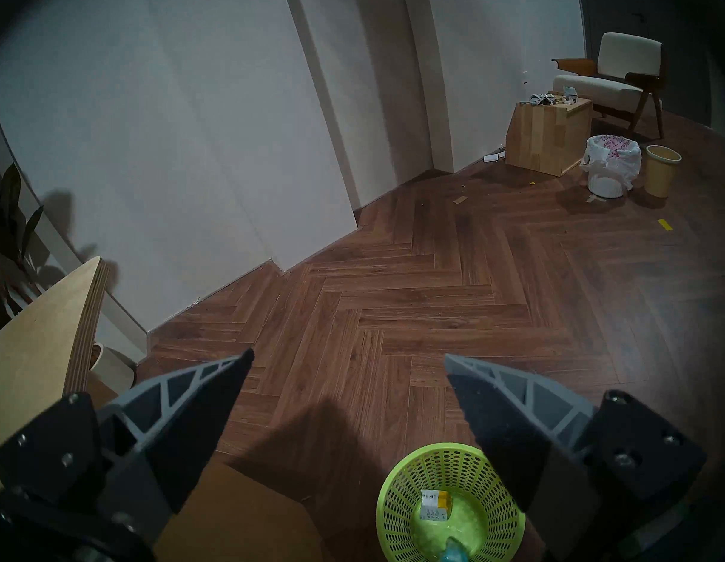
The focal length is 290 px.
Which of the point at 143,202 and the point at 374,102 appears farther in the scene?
the point at 374,102

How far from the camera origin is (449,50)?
1473 millimetres

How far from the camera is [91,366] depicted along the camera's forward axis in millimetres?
1024

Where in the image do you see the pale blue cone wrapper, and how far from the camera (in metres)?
(451,557), 0.494 metres

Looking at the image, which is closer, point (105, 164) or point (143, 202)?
point (105, 164)

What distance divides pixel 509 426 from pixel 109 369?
1523 mm

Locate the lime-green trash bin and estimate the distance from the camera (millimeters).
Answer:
(394, 516), 515 millimeters

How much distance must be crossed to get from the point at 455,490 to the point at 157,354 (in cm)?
138.4

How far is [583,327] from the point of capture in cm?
86.2

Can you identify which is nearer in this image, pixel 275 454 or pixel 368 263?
pixel 275 454

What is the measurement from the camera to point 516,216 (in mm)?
1372

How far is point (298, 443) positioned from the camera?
2.695 ft

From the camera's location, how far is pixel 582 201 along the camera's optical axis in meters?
1.338

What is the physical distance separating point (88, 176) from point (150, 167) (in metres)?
0.269

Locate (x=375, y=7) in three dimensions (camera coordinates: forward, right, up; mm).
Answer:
(1323, 78, 1458)

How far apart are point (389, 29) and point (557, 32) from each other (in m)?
2.187

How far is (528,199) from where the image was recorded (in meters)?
1.461

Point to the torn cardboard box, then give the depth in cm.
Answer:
[435, 504], 59.1 cm

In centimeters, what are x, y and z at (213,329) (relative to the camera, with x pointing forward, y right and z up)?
(131.0, -70.1, -23.0)

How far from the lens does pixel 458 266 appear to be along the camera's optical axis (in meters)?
1.218
